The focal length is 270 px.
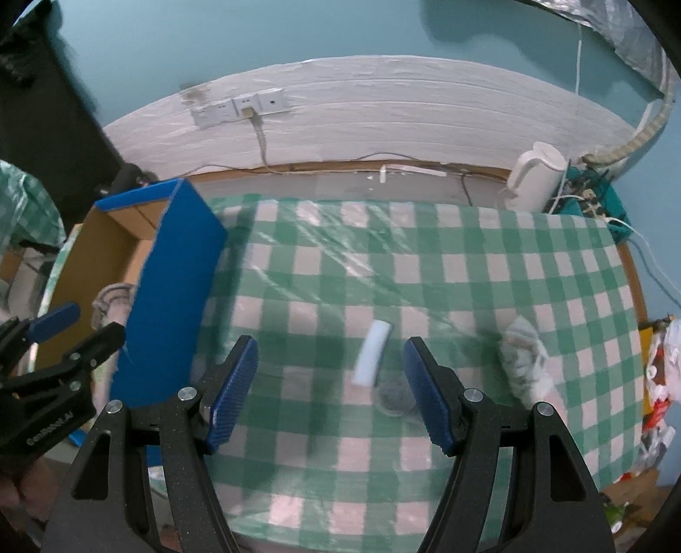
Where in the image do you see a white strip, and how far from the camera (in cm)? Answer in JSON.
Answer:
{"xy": [372, 353], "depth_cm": 25.3}

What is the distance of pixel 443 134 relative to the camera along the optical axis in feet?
2.336

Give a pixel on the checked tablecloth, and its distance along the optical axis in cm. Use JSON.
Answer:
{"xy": [428, 262], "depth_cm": 29.9}

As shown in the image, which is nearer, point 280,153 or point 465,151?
point 465,151

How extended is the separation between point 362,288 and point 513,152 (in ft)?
2.686

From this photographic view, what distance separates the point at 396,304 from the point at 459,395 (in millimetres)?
209

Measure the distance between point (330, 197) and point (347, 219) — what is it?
0.560 m

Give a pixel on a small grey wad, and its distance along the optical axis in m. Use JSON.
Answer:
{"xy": [395, 394], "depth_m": 0.243}

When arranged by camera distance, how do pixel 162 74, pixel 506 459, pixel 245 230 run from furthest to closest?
pixel 162 74 > pixel 245 230 > pixel 506 459

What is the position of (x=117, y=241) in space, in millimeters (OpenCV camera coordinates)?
(-370, -58, 331)

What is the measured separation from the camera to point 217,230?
30.9 centimetres

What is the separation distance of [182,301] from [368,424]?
0.227 meters

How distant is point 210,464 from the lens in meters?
0.198

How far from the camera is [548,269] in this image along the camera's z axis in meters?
0.278

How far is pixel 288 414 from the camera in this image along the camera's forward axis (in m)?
0.233

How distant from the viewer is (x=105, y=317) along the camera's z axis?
8.68 inches

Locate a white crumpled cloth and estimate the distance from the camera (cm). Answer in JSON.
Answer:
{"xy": [525, 362], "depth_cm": 20.3}

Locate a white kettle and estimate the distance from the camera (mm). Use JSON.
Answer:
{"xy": [536, 175], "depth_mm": 566}

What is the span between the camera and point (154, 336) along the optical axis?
0.660 ft

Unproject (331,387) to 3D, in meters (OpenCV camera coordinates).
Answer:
(-0.008, 0.109, 0.248)

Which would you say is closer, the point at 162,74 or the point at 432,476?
the point at 432,476

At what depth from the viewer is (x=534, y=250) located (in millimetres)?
288
